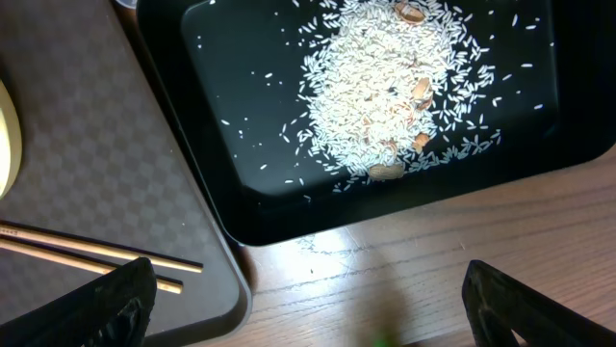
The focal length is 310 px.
What's the approach-axis offset to the yellow plate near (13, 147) from the fingertips, in m? Answer: 0.167
How much does the wrist need to advance for the fingertips to be even with the black tray near (556, 136), in m? Answer: 0.155
What lateral correction lines the TCP up with the yellow plate, in m? Positive means right. Answer: -0.241
Sideways distance, fingertips to the black tray near (556, 136), in m? Use signs: + is right. Answer: 0.191
